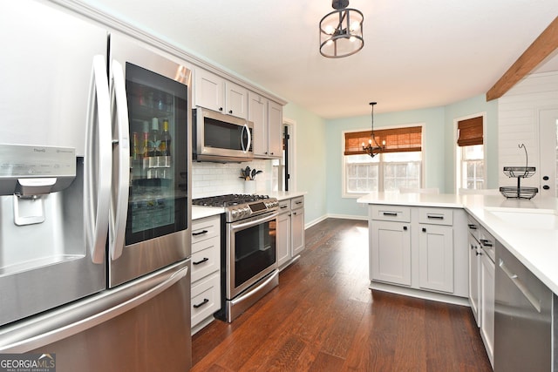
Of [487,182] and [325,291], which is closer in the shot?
[325,291]

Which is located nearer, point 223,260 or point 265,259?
point 223,260

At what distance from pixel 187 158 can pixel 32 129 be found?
0.70 metres

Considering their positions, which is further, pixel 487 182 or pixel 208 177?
pixel 487 182

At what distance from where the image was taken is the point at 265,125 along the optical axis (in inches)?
140

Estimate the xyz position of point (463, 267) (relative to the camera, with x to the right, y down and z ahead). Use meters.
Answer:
(1.61, 0.71, 2.36)

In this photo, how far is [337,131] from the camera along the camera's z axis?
22.1ft

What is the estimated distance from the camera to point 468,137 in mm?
5020

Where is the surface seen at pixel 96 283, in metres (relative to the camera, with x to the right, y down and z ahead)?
(-0.71, 0.38, 1.05)

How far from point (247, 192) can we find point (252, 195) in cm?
54

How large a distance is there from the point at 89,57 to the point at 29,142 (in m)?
0.38

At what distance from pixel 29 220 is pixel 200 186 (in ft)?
6.72

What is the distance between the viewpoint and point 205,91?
2.62 metres

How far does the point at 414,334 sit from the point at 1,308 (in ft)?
7.58

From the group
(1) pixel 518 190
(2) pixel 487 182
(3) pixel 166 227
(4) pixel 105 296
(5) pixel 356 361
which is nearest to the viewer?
(4) pixel 105 296

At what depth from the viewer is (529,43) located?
9.30ft

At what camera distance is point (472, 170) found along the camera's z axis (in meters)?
5.11

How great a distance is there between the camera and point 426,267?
2.52 meters

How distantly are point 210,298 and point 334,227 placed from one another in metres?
3.93

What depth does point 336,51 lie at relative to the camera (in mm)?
2264

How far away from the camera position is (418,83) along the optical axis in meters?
4.08

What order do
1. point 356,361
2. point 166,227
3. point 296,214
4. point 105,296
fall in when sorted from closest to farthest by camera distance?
1. point 105,296
2. point 166,227
3. point 356,361
4. point 296,214

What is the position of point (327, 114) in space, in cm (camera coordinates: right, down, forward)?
(111, -163, 620)
